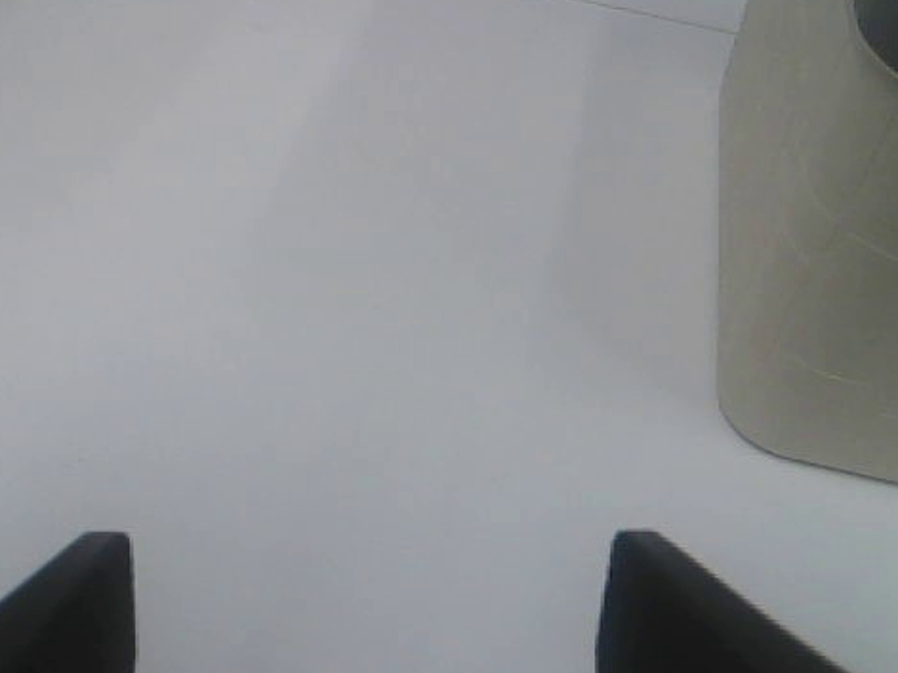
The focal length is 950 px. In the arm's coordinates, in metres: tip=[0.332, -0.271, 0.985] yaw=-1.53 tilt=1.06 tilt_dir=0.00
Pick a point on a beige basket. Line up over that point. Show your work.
Beige basket: at (845, 252)
Spot straight below the gripper: below the image
Error right in the image ≈ 0.184 m
Error up in the image ≈ 0.191 m
Image right, in the arm's axes = (cos(yaw), sin(yaw)) = (cos(-1.53), sin(-1.53)) = (0.041, -0.999)
Image up, in the arm's axes = (-sin(yaw), cos(yaw)) = (0.999, 0.041)
Move = error right × image right + error up × image up = 0.184 × (0.041, -0.999) + 0.191 × (0.999, 0.041) = (0.198, -0.176) m
Target = tip + move = (0.332, -0.271) + (0.198, -0.176) = (0.530, -0.447) m
Length of the move = √(0.198² + (-0.176)²) = 0.265 m
Lined up before the move (within 0.02 m)? 0.265 ≥ 0.02, so no
